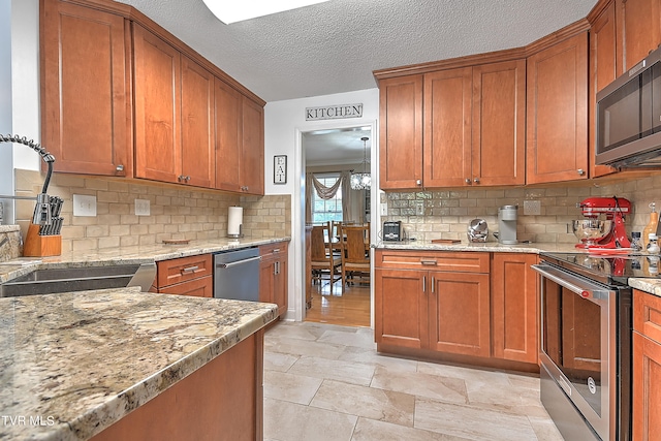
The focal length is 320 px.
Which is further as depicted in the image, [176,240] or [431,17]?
[176,240]

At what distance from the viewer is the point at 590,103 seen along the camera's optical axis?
2154 mm

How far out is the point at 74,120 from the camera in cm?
184

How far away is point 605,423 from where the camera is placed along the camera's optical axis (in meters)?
1.22

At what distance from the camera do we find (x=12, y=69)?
5.52 ft

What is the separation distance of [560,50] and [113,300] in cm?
295

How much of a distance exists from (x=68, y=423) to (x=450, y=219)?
2.97 metres

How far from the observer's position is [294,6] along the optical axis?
1886 millimetres

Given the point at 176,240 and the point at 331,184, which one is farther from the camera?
the point at 331,184

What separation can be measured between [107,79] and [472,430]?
2813 mm

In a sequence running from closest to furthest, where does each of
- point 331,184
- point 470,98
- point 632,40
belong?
point 632,40 < point 470,98 < point 331,184

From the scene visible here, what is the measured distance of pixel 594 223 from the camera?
214 cm

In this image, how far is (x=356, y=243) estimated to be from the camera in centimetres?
459

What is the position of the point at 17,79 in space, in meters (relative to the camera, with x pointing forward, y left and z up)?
(1.70, 1.65, 0.74)

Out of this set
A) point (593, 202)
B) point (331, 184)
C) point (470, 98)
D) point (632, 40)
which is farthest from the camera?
point (331, 184)

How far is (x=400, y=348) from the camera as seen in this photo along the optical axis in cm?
255

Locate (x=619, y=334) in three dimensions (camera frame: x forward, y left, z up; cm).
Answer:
(119, -106, -42)

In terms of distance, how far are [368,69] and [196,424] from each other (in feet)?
9.15

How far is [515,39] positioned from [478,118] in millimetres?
563

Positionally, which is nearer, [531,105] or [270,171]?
[531,105]

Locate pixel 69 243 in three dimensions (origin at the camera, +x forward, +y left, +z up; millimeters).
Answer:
(1968, 1587, -138)

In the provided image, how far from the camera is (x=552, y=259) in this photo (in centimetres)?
178

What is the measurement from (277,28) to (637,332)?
2.41 metres
